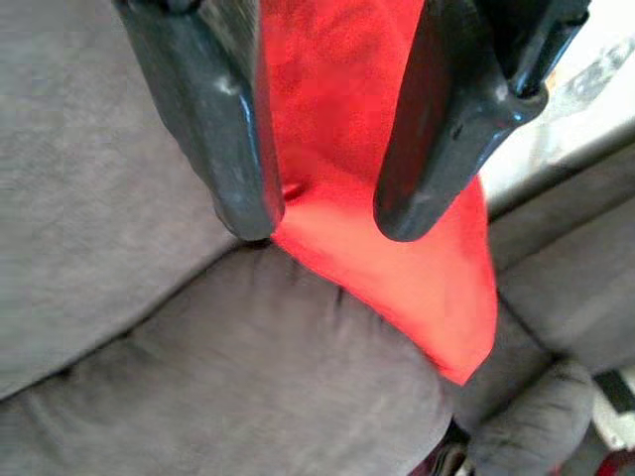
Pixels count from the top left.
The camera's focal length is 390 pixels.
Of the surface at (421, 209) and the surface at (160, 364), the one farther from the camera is the surface at (160, 364).
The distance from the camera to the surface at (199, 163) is 64 millimeters.
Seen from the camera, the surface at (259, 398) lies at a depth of 248 millimeters.
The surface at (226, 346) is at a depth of 254 millimeters.
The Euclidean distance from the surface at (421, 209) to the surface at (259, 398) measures 208 millimeters.
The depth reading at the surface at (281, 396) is 249 millimeters.
